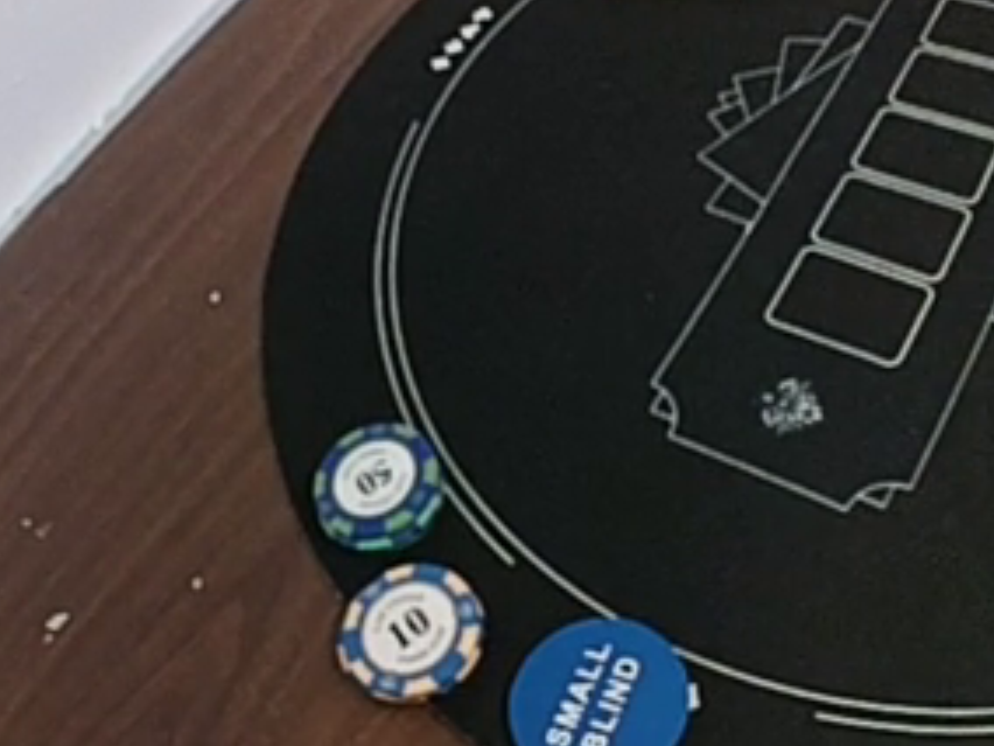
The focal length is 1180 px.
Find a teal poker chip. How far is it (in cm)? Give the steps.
Pixel: (376, 485)
Endpoints: (313, 488), (442, 488)
Size in the image = 442 − 313 = 129 px
True size ≈ 4.1 cm
Depth = focal length × true size ÷ size in the image = 1180 × 4.1 ÷ 129 = 37.5 cm
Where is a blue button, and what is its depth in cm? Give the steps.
Pixel: (600, 695)
Endpoints: (509, 705), (691, 705)
Size in the image = 691 − 509 = 182 px
True size ≈ 4.9 cm
Depth = focal length × true size ÷ size in the image = 1180 × 4.9 ÷ 182 = 31.8 cm
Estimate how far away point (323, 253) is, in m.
0.434
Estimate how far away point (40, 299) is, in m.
0.486
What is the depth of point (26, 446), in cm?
44.2
